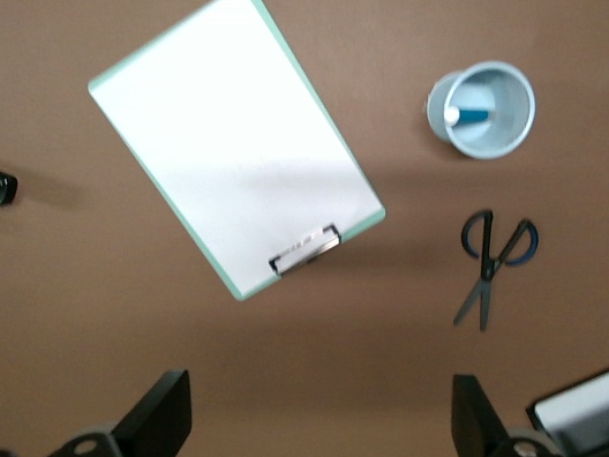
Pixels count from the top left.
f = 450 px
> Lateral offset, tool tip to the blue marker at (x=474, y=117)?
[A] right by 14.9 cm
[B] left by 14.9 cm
A
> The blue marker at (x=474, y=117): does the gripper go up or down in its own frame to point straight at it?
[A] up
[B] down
A
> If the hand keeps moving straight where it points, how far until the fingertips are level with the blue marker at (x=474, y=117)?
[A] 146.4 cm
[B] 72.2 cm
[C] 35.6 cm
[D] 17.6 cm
C
